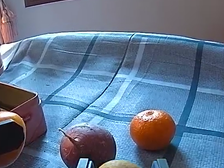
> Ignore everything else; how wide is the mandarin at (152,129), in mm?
49 mm
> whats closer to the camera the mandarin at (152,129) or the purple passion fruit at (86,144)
the purple passion fruit
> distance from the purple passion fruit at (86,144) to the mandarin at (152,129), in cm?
7.3 cm
